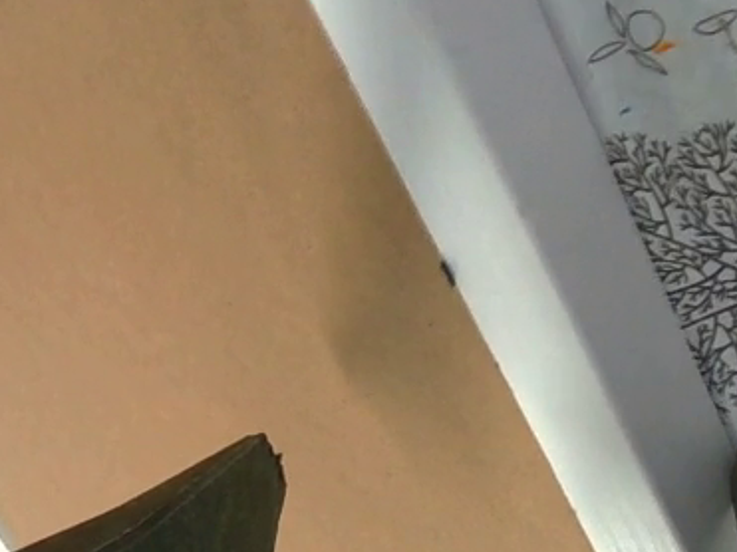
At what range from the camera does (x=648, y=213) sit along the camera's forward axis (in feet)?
0.439

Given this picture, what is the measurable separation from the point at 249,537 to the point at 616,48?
0.092 meters

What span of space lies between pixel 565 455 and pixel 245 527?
5.3cm

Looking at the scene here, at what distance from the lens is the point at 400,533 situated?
19.9 centimetres

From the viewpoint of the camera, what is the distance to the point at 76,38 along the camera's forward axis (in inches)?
7.51

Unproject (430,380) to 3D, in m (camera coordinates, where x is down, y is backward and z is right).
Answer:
(0.020, -0.165, 0.012)

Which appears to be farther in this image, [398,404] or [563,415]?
[398,404]

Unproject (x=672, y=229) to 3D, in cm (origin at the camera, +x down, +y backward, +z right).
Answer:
(-0.8, -13.2, 4.8)

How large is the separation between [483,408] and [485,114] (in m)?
0.059

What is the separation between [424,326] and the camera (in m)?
0.159

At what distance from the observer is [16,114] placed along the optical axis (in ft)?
0.724

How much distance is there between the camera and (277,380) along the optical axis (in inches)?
7.91

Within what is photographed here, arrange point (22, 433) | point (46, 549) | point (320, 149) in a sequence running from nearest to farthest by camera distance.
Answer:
point (46, 549)
point (320, 149)
point (22, 433)

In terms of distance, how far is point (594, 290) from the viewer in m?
0.131

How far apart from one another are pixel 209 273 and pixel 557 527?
9.4 centimetres

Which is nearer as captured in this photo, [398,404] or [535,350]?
[535,350]

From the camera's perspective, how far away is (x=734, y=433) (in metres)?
0.141

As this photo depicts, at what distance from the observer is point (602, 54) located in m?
0.127

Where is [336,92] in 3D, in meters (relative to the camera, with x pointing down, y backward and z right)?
(-0.030, -0.148, -0.004)

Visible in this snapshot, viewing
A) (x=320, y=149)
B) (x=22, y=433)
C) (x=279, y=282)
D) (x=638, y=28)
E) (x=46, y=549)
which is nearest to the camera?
(x=46, y=549)

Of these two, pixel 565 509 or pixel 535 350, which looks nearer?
pixel 535 350

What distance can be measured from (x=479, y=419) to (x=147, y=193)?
0.296 feet

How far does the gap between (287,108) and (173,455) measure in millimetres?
134
